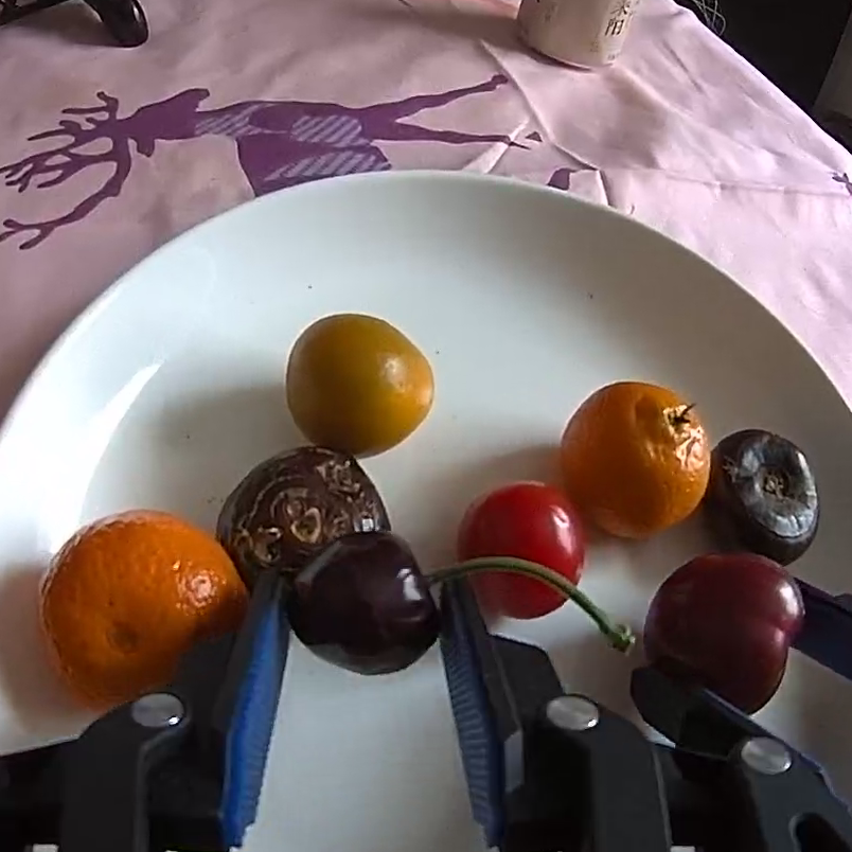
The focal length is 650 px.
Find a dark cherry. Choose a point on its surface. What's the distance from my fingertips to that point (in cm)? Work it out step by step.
Where the fingertips would meet: pixel (359, 593), depth ≈ 13.1 cm
Dark cherry: pixel (366, 616), depth ≈ 10.9 cm
Forward = object depth - fingertip depth = 10.9 - 13.1 = -2.2 cm
Right of the fingertips ≈ 0.1 cm
Down from the fingertips ≈ -0.2 cm
Total distance = √(forward² + right² + down²) = √((-2.2)² + 0.1² + (-0.2)²) = 2.2 cm
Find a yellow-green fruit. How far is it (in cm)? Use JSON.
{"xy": [357, 384], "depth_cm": 15.0}
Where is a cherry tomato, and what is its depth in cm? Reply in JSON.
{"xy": [520, 547], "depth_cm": 13.9}
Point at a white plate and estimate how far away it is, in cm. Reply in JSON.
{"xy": [572, 260], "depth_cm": 19.9}
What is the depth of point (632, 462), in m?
0.147
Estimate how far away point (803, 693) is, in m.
0.145
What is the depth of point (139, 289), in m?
0.162
